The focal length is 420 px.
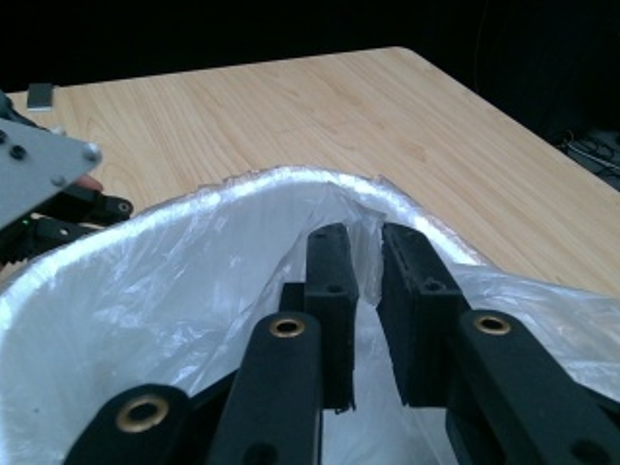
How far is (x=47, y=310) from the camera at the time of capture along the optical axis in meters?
0.09

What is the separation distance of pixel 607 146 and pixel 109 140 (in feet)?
7.05

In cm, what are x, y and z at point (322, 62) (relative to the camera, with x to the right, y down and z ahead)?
(1.8, -23.1, 57.1)

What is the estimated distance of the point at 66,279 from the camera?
9.3 centimetres

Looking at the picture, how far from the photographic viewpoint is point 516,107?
1528 mm

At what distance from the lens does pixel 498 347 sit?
6.3cm

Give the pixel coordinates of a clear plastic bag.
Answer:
[161,291]

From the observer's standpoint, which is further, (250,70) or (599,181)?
(250,70)

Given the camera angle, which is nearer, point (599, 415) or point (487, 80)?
point (599, 415)

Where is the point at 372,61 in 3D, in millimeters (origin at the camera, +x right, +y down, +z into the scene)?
(91, -246, 599)

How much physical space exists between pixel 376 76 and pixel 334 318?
21.45 inches

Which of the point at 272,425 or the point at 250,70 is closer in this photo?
the point at 272,425

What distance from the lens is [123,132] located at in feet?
1.35

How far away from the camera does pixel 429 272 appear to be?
0.08 metres

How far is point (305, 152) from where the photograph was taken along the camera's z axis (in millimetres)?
425

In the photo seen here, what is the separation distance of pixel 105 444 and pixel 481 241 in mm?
359

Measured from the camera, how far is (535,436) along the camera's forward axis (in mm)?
47

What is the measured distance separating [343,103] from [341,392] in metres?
0.46
